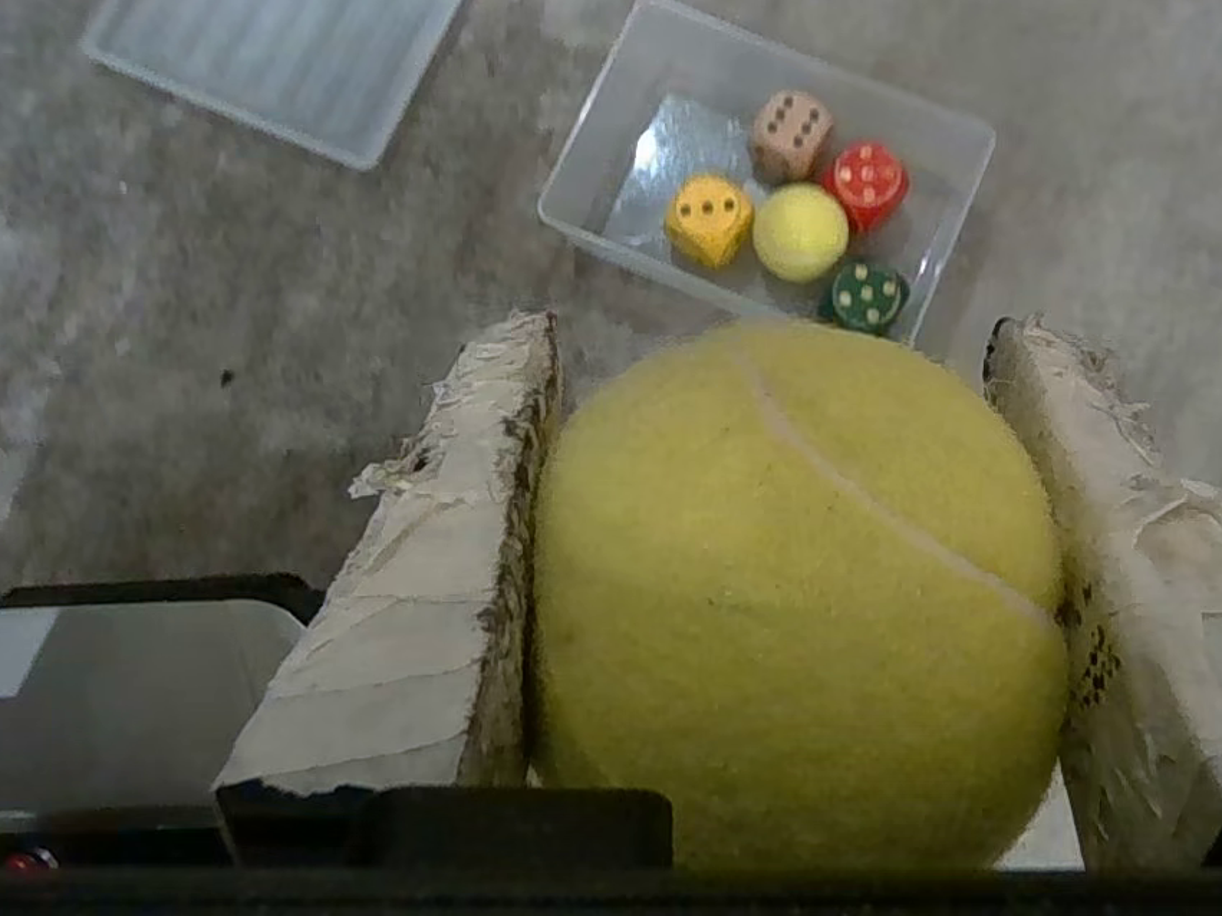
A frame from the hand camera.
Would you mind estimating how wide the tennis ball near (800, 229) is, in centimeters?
~6.4 centimeters
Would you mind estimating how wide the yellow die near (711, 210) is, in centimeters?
~5.4 centimeters
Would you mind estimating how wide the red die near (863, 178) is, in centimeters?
~5.2 centimeters
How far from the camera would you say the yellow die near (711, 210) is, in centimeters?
~62.7 centimeters
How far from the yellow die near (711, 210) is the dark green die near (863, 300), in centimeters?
~12.0 centimeters
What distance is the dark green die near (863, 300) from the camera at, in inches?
~24.1 inches
